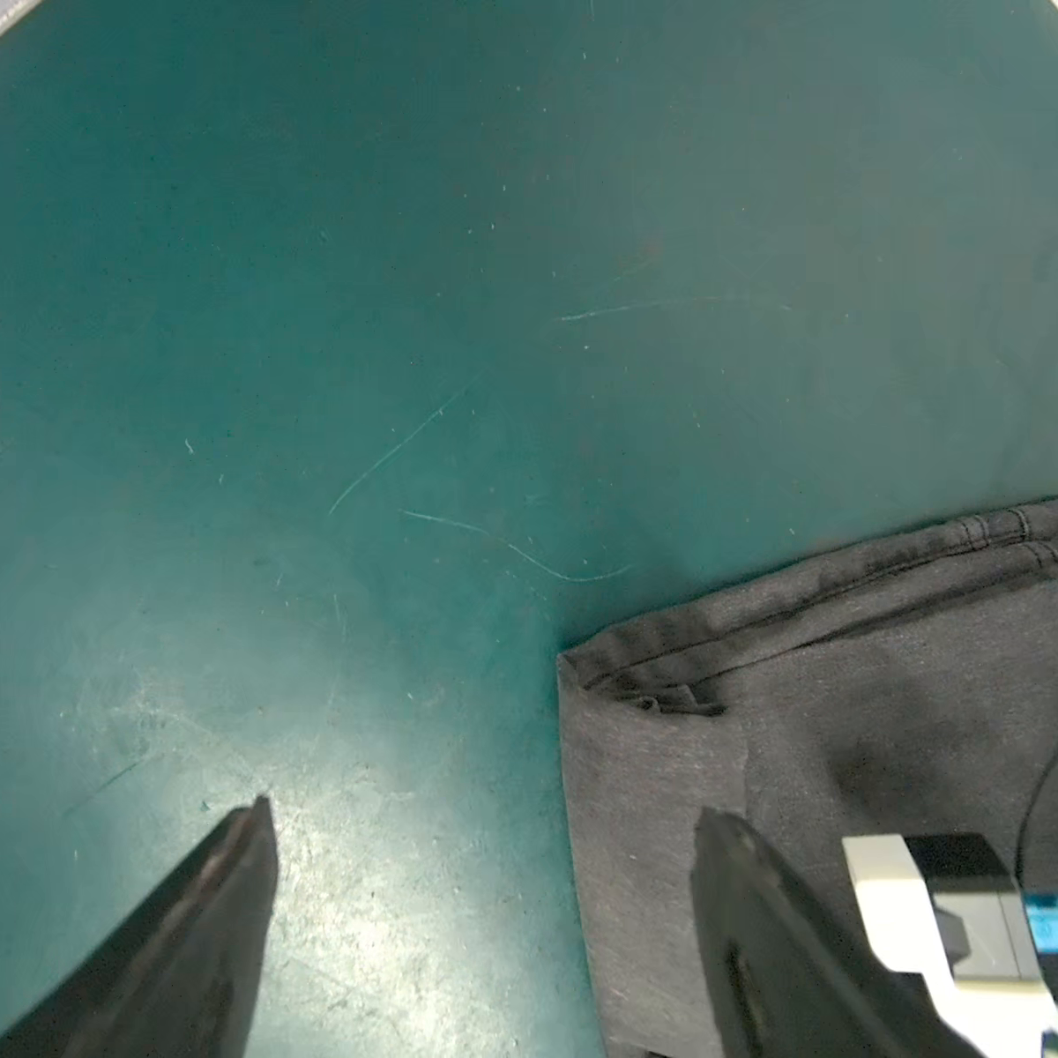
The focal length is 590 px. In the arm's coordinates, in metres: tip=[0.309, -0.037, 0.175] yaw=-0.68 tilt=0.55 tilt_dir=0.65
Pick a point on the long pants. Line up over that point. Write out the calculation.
Long pants: at (930, 731)
Where the gripper would land: (436, 668)
Error right in the image ~ 0.236 m
Error up in the image ~ -0.033 m
Image right, in the arm's axes = (cos(yaw), sin(yaw)) = (cos(-0.68), sin(-0.68)) = (0.778, -0.629)
Image up, in the arm's axes = (-sin(yaw), cos(yaw)) = (0.629, 0.778)
Move = error right * image right + error up * image up = 0.236 * (0.778, -0.629) + (-0.033) * (0.629, 0.778) = (0.163, -0.174) m
Goal = tip + move = (0.309, -0.037) + (0.163, -0.174) = (0.472, -0.211) m
Length of the move = sqrt(0.163**2 + (-0.174)**2) = 0.238 m
Already lined up (within 0.02 m)? 0.238 >= 0.02, so no
